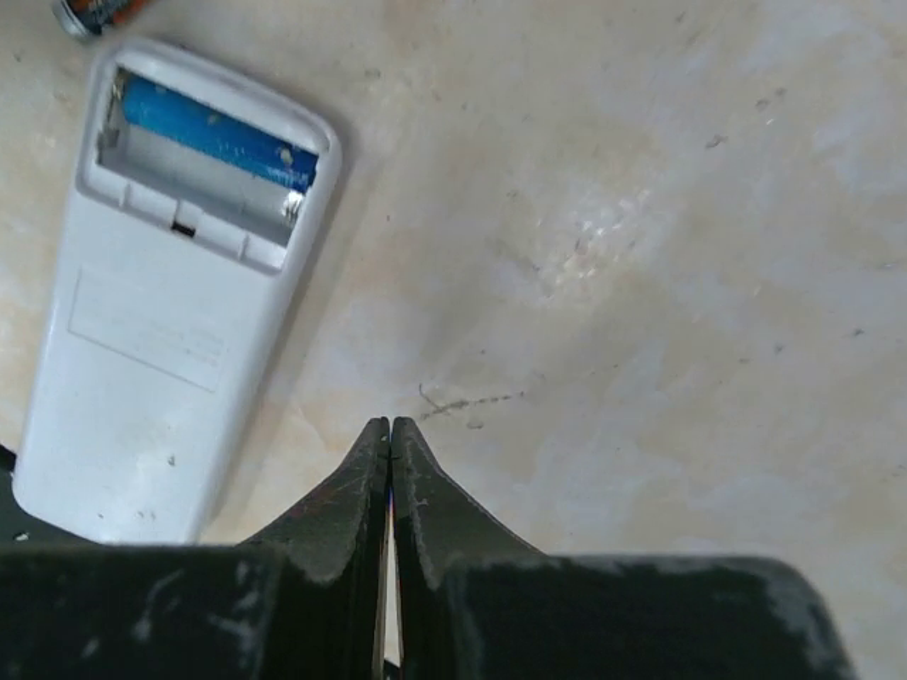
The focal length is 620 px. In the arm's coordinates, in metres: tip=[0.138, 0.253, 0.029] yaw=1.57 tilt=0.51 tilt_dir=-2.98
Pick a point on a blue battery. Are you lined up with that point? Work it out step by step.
Blue battery: pixel (163, 112)
Going straight down, the gripper lands at: (399, 396)
Offset right in the picture ~ -0.048 m
Offset up in the picture ~ 0.071 m
Picture right, in the arm's axes = (cos(yaw), sin(yaw)) = (cos(1.57), sin(1.57)) = (0.001, 1.000)
Picture up, in the arm's axes = (-sin(yaw), cos(yaw)) = (-1.000, 0.001)
Move = offset right * picture right + offset up * picture up = -0.048 * (0.001, 1.000) + 0.071 * (-1.000, 0.001) = (-0.071, -0.048) m
Target = tip + move = (0.138, 0.253) + (-0.071, -0.048) = (0.067, 0.205) m
Distance to move = sqrt((-0.071)**2 + (-0.048)**2) = 0.086 m
Lined up (within 0.02 m)? 0.086 >= 0.02, so no
